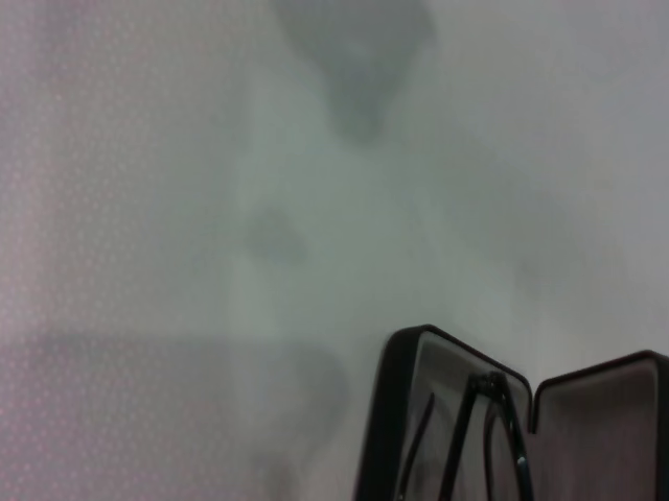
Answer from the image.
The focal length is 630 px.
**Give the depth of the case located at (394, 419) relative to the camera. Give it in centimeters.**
Approximately 17.9cm.

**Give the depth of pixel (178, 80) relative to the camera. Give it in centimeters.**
Approximately 15.7cm.

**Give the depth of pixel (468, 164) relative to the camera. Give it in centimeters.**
Approximately 23.8cm.

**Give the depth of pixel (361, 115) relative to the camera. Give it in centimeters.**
Approximately 20.1cm.

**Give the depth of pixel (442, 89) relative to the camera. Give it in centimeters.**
Approximately 23.4cm.

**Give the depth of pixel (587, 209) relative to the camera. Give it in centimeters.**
Approximately 29.9cm.

